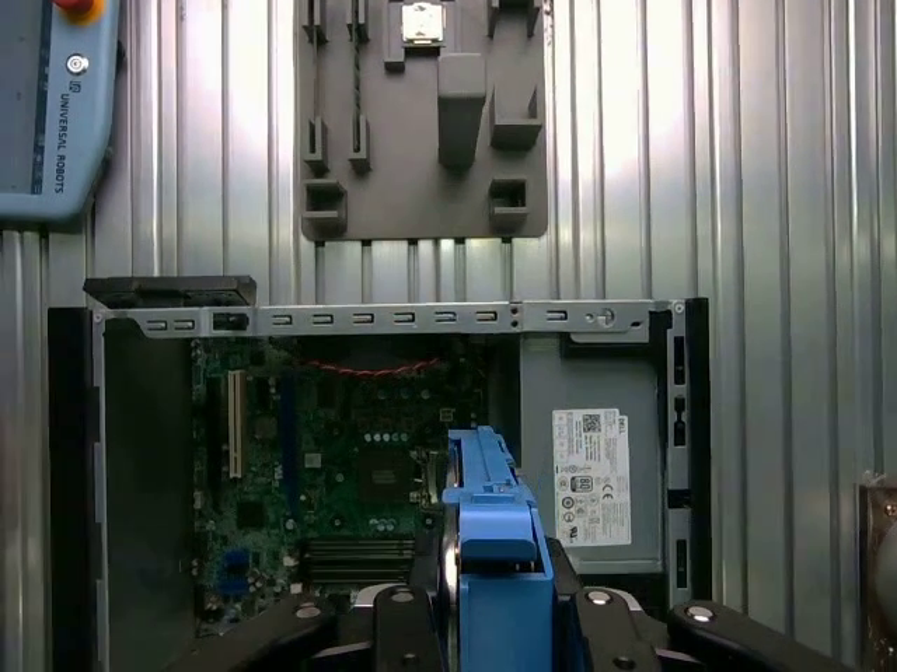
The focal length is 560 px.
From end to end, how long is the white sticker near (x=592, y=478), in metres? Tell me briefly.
Lengthwise, the white sticker near (x=592, y=478) comes in at around 0.077 metres.
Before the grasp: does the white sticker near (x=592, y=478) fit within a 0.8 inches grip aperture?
no
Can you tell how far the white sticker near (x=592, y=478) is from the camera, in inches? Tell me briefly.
From the viewpoint of this photo, the white sticker near (x=592, y=478) is 12.2 inches away.
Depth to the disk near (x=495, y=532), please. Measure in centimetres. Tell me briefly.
Seen from the camera, the disk near (x=495, y=532) lies at a depth of 12.4 centimetres.
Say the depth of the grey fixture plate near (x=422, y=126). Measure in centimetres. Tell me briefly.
The range from the camera to the grey fixture plate near (x=422, y=126) is 46.2 centimetres.
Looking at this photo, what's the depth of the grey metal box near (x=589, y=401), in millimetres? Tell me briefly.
The camera sees the grey metal box near (x=589, y=401) at a depth of 311 millimetres.
